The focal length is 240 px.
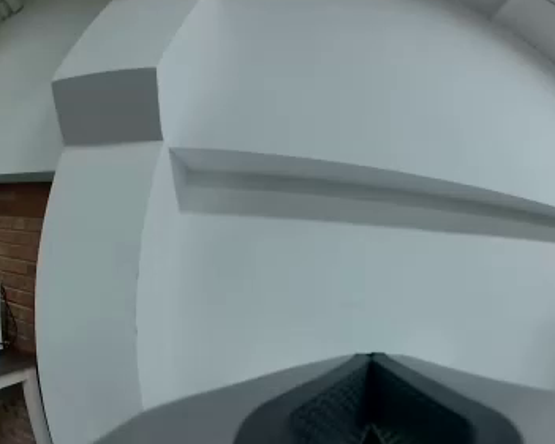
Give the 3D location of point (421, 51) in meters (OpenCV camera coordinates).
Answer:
(0.506, -0.709, 0.727)

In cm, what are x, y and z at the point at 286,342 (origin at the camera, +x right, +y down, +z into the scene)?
(1.2, 34.0, 64.6)

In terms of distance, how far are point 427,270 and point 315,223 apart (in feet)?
1.351

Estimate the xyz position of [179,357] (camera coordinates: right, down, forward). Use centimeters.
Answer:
(-30.0, 37.1, 64.6)

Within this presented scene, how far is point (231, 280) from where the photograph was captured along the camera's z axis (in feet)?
2.266

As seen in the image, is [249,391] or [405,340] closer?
[249,391]

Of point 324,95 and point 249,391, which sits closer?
point 249,391

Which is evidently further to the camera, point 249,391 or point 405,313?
point 405,313

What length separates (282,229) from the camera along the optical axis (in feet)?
2.347

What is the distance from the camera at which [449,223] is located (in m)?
0.700

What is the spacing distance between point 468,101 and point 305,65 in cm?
63.5

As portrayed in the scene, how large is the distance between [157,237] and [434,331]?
87.4cm

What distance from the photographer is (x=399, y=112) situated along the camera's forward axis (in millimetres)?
651

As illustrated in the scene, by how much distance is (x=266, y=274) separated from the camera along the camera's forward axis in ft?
2.264

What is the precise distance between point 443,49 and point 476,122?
1.281 ft

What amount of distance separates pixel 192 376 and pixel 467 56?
163.0cm

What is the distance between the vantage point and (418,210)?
714mm

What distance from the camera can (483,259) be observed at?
66.3 centimetres

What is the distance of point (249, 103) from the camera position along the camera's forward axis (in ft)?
2.156

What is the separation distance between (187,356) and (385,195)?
0.780 m

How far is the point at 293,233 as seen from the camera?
71.2cm
